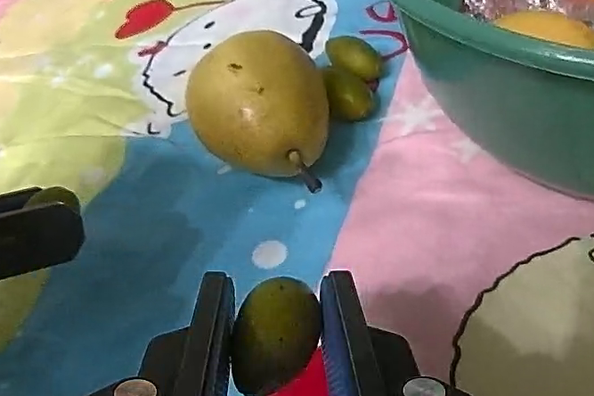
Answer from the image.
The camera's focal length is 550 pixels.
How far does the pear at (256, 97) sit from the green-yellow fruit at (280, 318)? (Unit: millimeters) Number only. 96
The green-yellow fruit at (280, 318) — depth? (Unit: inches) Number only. 4.3
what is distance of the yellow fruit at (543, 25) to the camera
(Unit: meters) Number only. 0.161
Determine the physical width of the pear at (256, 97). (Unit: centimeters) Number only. 5.5
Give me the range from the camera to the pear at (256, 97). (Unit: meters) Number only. 0.190
